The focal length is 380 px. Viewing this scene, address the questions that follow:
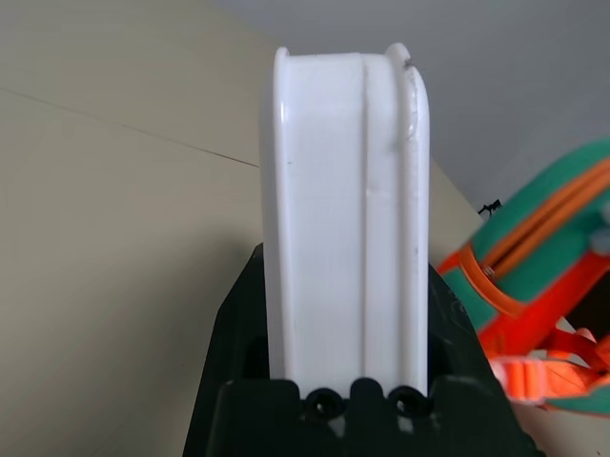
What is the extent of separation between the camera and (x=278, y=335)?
2.63 inches

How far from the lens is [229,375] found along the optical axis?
2.80 inches

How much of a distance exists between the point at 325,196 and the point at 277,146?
1.2 centimetres

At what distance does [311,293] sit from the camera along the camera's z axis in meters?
0.064

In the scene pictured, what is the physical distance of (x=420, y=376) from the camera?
0.066 meters

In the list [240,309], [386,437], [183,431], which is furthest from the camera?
[183,431]

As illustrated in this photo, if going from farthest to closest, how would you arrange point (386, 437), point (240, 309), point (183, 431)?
point (183, 431)
point (240, 309)
point (386, 437)

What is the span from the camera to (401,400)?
0.207 feet

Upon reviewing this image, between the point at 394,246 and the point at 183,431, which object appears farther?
the point at 183,431

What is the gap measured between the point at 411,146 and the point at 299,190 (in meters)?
0.020

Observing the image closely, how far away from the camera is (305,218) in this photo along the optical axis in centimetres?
6.3

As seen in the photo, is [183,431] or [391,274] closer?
[391,274]

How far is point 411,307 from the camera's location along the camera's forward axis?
65mm

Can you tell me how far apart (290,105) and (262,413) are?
0.050 m

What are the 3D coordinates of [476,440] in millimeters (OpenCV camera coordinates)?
(25, 31, 56)

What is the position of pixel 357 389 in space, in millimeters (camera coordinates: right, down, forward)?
(8, 26, 62)

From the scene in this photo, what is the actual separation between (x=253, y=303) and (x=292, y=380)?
2.3 centimetres

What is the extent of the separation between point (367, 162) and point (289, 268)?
0.022 m

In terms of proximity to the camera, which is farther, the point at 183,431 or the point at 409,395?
the point at 183,431

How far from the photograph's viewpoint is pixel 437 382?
2.50 inches

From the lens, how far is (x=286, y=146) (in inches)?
2.47

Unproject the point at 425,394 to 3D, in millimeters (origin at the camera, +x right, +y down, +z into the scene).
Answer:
(21, 29, 67)
